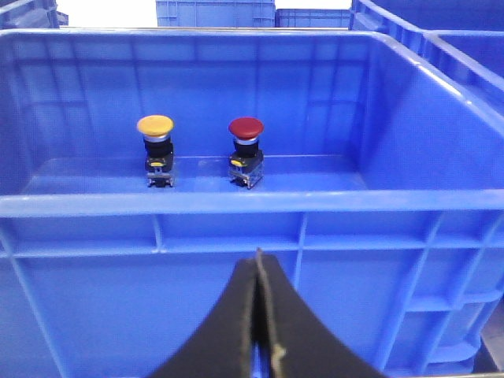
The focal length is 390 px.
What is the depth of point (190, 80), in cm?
45.5
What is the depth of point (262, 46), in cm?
43.9
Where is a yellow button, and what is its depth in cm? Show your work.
Location: (155, 126)
Opposite edges: (137, 126), (173, 126)
Span in pixels = 173 - 137 = 36 px
Physical span ≈ 3.8 cm
Depth = focal length * physical span / span in pixels = 390 * 3.8 / 36 = 41.2 cm
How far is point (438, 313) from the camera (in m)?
0.233
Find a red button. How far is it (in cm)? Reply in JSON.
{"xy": [245, 127], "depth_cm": 42.7}
